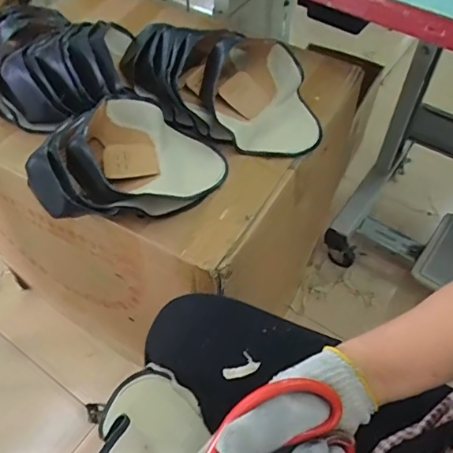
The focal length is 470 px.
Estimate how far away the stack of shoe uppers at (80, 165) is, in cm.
65.5
